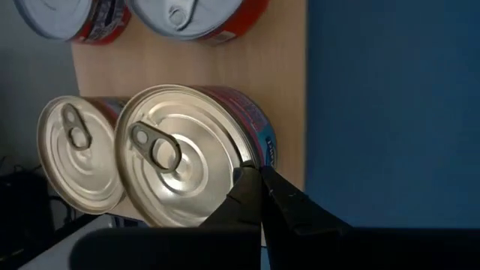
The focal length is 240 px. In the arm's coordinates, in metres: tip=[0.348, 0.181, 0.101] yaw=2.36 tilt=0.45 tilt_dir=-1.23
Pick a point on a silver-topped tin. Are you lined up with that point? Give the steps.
Silver-topped tin: pixel (184, 153)
Where the gripper would land: (290, 154)
Offset right in the image ≈ -0.039 m
Offset up in the image ≈ 0.009 m
Image right, in the arm's axes = (cos(yaw), sin(yaw)) = (cos(2.36), sin(2.36)) = (-0.710, 0.704)
Image up, in the arm's axes = (-sin(yaw), cos(yaw)) = (-0.704, -0.710)
Move = offset right × image right + offset up × image up = -0.039 × (-0.710, 0.704) + 0.009 × (-0.704, -0.710) = (0.021, -0.034) m
Goal = tip + move = (0.348, 0.181) + (0.021, -0.034) = (0.369, 0.147) m
Distance to move = √(0.021² + (-0.034)²) = 0.040 m
Lined up (within 0.02 m)? 0.040 ≥ 0.02, so no
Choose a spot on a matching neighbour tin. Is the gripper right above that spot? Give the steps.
Matching neighbour tin: pixel (75, 150)
Where the gripper would land: (290, 154)
Offset right in the image ≈ -0.143 m
Offset up in the image ≈ -0.001 m
Image right, in the arm's axes = (cos(yaw), sin(yaw)) = (cos(2.36), sin(2.36)) = (-0.710, 0.704)
Image up, in the arm's axes = (-sin(yaw), cos(yaw)) = (-0.704, -0.710)
Move = offset right × image right + offset up × image up = -0.143 × (-0.710, 0.704) + (-0.001) × (-0.704, -0.710) = (0.102, -0.100) m
Goal = tip + move = (0.348, 0.181) + (0.102, -0.100) = (0.450, 0.081) m
Distance to move = √(0.102² + (-0.100)²) = 0.143 m
Lined up (within 0.02 m)? 0.143 ≥ 0.02, so no
